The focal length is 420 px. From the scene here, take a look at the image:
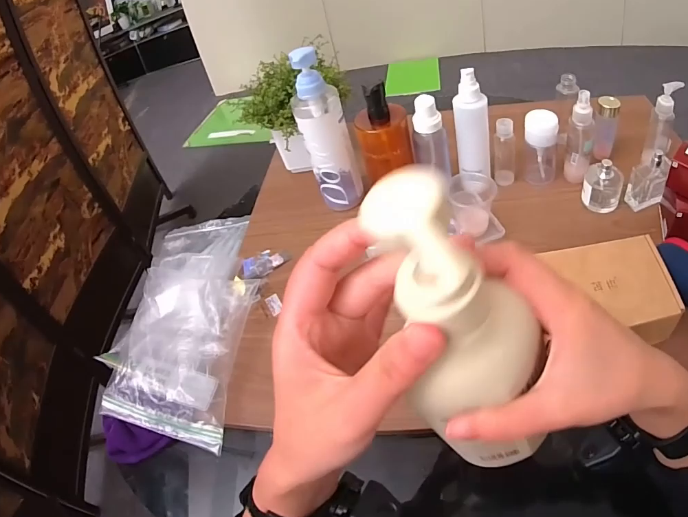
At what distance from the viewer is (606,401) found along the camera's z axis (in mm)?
167

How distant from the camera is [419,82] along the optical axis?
7.183 ft

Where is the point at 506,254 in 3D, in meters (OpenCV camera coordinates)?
(0.073, -0.001, 0.181)

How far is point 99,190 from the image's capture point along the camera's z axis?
4.336ft

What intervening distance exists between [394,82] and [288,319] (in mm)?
2235

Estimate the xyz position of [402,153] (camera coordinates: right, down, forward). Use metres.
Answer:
(0.075, -0.136, 0.533)

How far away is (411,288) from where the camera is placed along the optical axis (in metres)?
0.159

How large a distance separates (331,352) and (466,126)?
1.344 ft

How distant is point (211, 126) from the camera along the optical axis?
2.206 m

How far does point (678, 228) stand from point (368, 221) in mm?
459

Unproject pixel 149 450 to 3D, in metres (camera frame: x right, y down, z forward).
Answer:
(-0.254, 0.245, 0.453)

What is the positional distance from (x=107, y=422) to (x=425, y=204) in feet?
1.771

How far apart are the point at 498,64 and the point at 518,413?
236.3 centimetres

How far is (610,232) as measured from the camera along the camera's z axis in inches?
18.26

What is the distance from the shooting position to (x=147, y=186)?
1661 mm

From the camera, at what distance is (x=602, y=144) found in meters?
0.525

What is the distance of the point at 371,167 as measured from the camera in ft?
1.851
